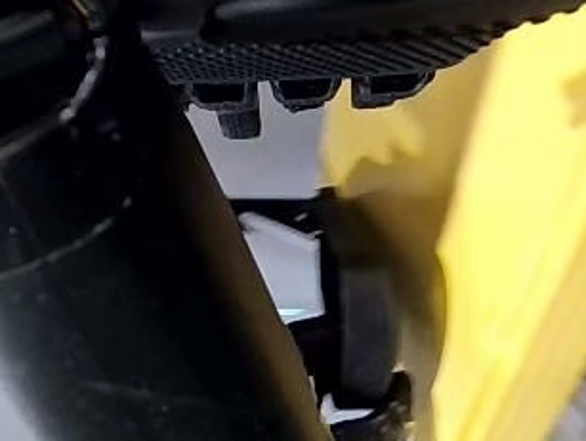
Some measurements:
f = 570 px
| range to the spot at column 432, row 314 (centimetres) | 45.7 |
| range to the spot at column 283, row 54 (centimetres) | 7.3 |
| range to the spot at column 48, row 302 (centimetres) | 6.1 |
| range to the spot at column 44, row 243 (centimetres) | 5.9 |
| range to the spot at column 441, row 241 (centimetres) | 43.9 |
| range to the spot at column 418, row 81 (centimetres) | 9.8 |
